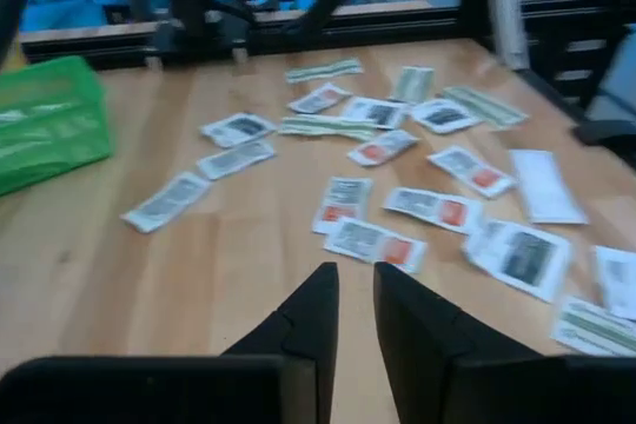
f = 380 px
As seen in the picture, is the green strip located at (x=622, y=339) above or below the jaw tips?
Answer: below
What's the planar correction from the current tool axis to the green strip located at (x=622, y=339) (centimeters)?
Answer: right by 14.4 cm; down by 7.1 cm
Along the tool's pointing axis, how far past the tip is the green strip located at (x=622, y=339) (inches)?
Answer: ~2.5 in
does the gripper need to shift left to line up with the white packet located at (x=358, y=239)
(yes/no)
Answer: no
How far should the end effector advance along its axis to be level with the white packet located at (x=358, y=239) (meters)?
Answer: ~0.136 m
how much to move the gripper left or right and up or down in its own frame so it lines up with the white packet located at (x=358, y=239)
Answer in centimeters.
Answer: right by 1.3 cm; down by 4.6 cm
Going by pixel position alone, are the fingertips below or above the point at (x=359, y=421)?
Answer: above
